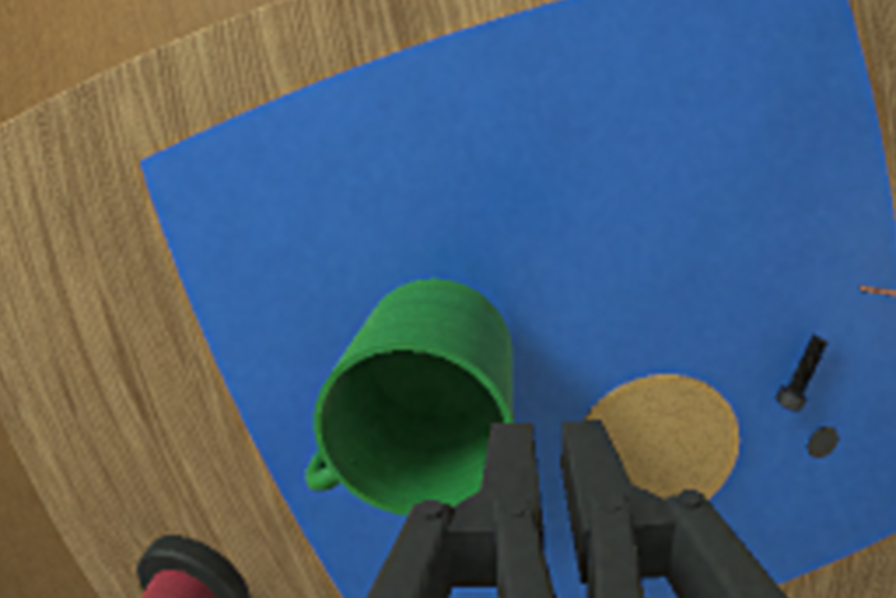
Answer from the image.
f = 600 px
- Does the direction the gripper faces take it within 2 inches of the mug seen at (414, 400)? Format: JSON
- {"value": false}
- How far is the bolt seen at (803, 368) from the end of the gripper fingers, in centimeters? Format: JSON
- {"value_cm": 23.9}
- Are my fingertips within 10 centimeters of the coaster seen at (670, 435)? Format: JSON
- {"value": false}
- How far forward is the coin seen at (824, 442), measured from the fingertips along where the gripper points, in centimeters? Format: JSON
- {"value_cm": 17.6}
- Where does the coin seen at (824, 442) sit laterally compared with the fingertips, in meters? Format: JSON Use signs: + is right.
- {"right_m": 0.198}
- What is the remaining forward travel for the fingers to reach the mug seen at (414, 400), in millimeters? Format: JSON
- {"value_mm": 177}
